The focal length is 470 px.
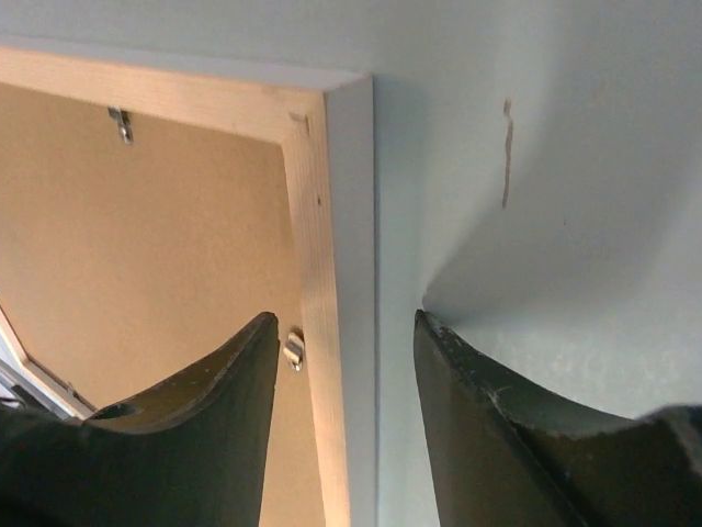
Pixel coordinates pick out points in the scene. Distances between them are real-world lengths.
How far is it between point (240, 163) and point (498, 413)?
11.4 centimetres

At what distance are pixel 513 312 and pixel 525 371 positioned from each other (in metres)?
0.021

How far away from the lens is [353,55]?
12.0 centimetres

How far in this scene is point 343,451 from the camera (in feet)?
0.597

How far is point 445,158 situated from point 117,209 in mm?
166

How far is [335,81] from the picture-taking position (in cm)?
11.4

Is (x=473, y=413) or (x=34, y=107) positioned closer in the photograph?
(x=473, y=413)

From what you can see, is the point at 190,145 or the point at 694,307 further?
the point at 190,145

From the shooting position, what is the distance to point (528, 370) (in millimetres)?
136

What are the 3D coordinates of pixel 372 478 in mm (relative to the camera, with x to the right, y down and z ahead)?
(10, 97, 212)

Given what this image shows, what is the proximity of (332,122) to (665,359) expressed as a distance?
0.319ft

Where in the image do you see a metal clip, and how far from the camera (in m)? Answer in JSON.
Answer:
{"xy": [293, 349], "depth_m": 0.180}

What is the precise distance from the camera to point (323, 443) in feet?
0.620

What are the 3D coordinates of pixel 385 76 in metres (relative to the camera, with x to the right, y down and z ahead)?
(0.009, -0.047, 0.117)

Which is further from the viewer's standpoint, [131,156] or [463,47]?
[131,156]

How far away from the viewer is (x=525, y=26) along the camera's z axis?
0.311ft

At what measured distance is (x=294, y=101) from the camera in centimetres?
11.3

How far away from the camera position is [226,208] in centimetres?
16.9
